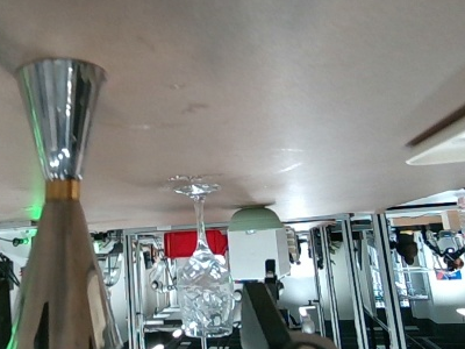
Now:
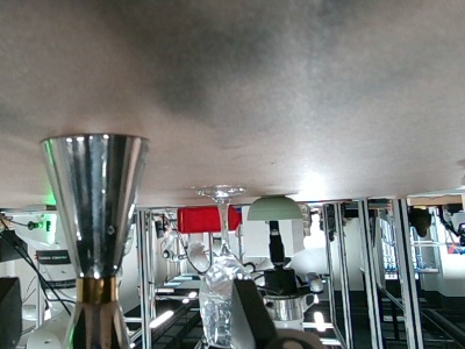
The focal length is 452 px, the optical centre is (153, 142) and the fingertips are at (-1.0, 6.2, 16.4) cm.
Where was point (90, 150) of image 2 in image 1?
[56, 70]
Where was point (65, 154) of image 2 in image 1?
[36, 74]
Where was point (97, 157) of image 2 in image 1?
[62, 76]
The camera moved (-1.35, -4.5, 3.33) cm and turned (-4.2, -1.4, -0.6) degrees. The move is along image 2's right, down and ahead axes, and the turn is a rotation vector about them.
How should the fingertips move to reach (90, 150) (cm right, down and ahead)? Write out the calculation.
Same point in image 1: (56, 70)
Lens distortion: small
With the camera's turn undone = (56, 70) rotated by (4.2, 1.4, 0.6) degrees = (67, 35)
Shift in y = 35 - 150 = -115 px
Pixels from centre = 35 - 142 = -107 px
Depth = (focal length * move down - pixels from centre * move ahead) / shift = (452 * (-4.5) - (-107) * 3.33) / (-115) = (-2034 - (-356.31)) / (-115) = -1677.69 / (-115) = 14.6 cm
Right of the camera = (x - centre x) * depth / focal length = (90 - 153) * 14.6 / 452 = -2.0 cm
Down from the camera = (y - centre y) * depth / focal length = (150 - 142) * 14.6 / 452 = 0.3 cm
Offset = (right, down, depth) - fingertips = (-2.0, 0.3, 14.6) - (-1.0, 6.2, 16.4) = (-1.0, -5.9, -1.8) cm
If I closed now, would that point be between the fingertips? no
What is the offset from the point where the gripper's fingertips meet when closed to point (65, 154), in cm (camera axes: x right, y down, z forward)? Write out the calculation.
Same point in image 1: (36, 74)
Lens distortion: small
With the camera's turn undone = (36, 74) rotated by (4.2, 1.4, 0.6) degrees = (47, 39)
Shift in y = 39 - 154 = -115 px
Pixels from centre = 39 - 142 = -103 px
Depth = (focal length * move down - pixels from centre * move ahead) / shift = (452 * (-4.5) - (-103) * 3.33) / (-115) = (-2034 - (-342.99)) / (-115) = -1691.01 / (-115) = 14.7 cm
Right of the camera = (x - centre x) * depth / focal length = (65 - 153) * 14.7 / 452 = -2.9 cm
Down from the camera = (y - centre y) * depth / focal length = (154 - 142) * 14.7 / 452 = 0.4 cm
Offset = (right, down, depth) - fingertips = (-2.9, 0.4, 14.7) - (-1.0, 6.2, 16.4) = (-1.9, -5.8, -1.7) cm
If I closed now, would that point be between the fingertips? no
